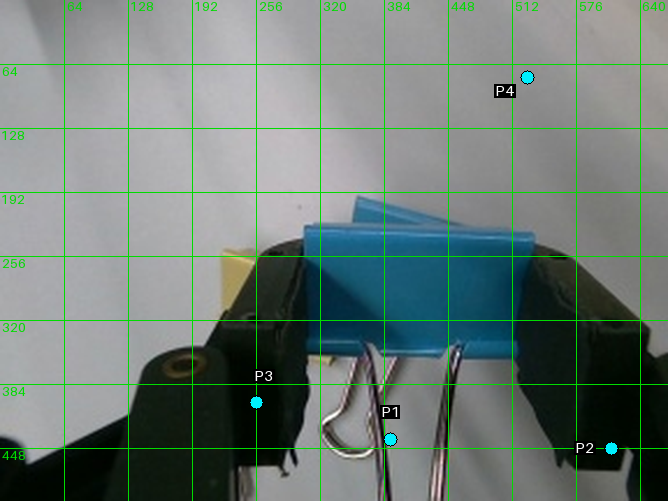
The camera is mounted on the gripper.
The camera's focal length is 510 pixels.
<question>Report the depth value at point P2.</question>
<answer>Roughly 6.6 cm from the viewpoint.</answer>
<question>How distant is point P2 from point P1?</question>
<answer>Straight line: 9.2 cm.</answer>
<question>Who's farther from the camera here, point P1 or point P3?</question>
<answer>That's point P1.</answer>
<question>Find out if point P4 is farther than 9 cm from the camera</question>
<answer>Yes</answer>
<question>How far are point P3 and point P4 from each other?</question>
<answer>Approximately 16.1 cm.</answer>
